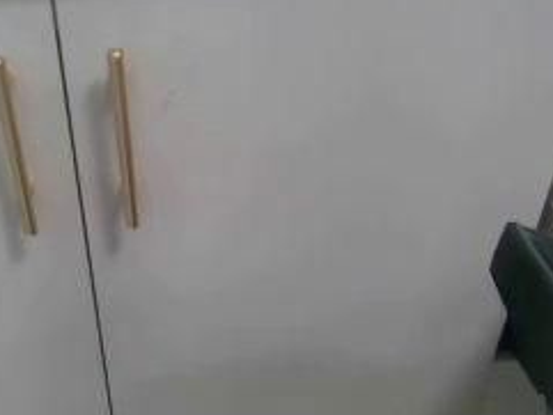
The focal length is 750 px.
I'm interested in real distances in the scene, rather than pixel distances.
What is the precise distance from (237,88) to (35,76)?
0.149 meters

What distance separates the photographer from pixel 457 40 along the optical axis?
592 millimetres

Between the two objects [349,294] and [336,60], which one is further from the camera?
[349,294]

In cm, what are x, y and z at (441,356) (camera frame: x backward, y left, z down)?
(-80.7, -17.1, 15.9)

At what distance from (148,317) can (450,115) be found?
319mm

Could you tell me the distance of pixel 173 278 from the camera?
67.0 cm

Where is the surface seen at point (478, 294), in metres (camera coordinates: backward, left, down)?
(-0.758, -0.193, 0.087)

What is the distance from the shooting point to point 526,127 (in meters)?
0.656

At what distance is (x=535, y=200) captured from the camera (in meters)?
0.706

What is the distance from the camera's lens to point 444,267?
729 mm

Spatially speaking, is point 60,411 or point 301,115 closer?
point 301,115

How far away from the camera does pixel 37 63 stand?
0.522 m

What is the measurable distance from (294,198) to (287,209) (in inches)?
0.51

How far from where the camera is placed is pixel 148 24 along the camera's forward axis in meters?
0.526

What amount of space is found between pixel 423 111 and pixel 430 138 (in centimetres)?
2.8

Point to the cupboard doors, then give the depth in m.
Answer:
[306, 209], 0.656 m

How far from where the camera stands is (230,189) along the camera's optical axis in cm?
62.6

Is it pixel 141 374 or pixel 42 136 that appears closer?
pixel 42 136
